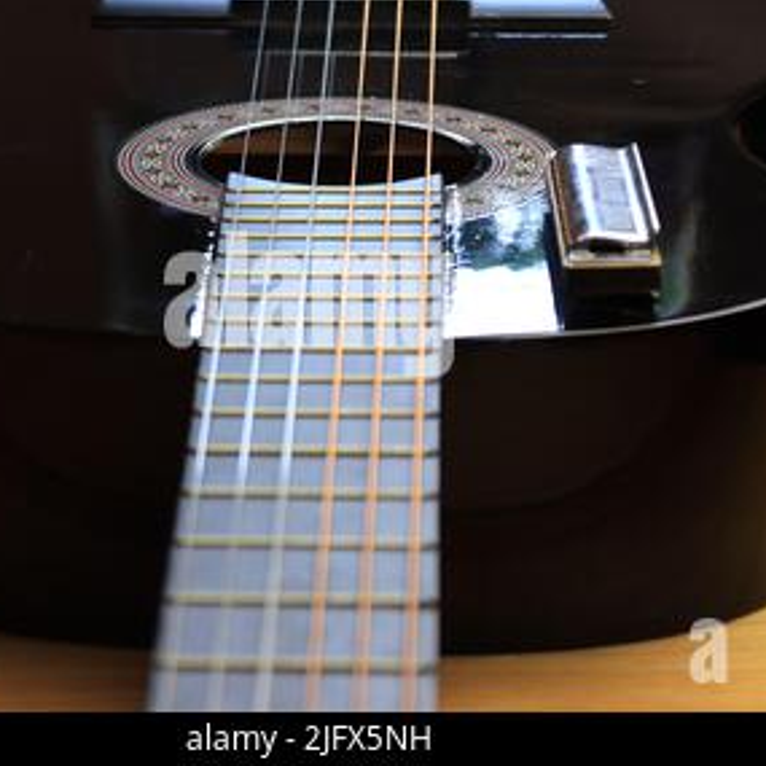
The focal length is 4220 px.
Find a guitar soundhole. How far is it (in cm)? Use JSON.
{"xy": [339, 154], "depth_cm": 142.6}
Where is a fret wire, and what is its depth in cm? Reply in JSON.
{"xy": [286, 665], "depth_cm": 100.3}
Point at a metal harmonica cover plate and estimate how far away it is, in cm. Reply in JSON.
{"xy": [606, 219], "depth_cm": 127.6}
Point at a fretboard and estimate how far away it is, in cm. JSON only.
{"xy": [313, 460], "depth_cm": 111.2}
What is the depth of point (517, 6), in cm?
157.3
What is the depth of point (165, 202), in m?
1.334
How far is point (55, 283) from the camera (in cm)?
126.3
